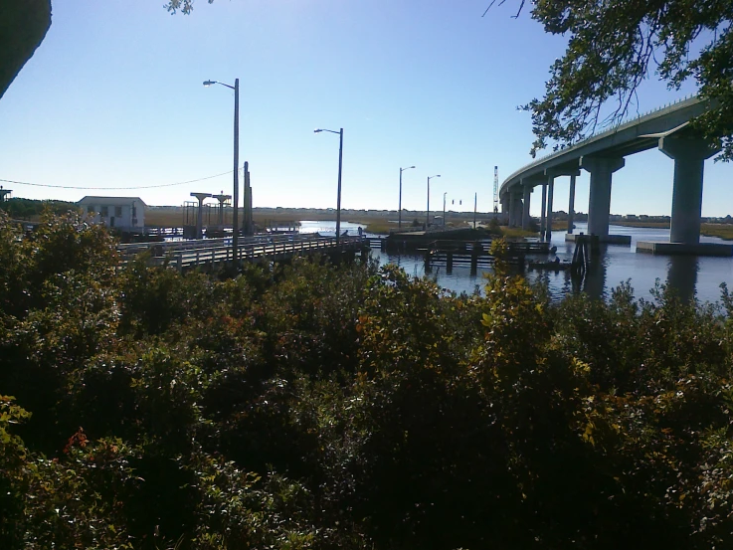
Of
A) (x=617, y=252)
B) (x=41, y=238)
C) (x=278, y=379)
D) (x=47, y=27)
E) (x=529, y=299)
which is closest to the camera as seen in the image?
(x=47, y=27)

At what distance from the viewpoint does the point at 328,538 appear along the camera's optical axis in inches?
224

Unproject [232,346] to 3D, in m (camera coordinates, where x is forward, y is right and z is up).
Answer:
(10.62, -2.12, -1.13)

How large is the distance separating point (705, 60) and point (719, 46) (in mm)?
284

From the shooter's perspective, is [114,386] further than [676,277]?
No

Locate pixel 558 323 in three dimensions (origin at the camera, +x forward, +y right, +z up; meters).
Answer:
(11.07, 3.16, -0.80)

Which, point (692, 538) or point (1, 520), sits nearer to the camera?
point (1, 520)

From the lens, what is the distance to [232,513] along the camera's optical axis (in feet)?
17.5

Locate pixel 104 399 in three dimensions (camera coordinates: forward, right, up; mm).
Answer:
(7676, -2985, -1419)

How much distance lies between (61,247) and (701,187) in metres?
63.5

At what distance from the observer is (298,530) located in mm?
5695

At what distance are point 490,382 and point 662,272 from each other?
47985 millimetres

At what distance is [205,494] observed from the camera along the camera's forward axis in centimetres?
562

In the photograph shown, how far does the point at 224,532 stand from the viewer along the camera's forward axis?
5.11 meters

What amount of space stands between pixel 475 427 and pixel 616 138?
205 ft

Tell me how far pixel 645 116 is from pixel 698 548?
198ft

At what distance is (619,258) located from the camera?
6594 centimetres

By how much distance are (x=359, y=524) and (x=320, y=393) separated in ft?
10.2

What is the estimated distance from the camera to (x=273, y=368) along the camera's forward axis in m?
10.7

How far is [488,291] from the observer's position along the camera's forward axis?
7.18 meters

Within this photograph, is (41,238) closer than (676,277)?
Yes

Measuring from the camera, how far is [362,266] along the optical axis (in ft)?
55.9

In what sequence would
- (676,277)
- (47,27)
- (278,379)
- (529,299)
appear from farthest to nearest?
(676,277) → (278,379) → (529,299) → (47,27)
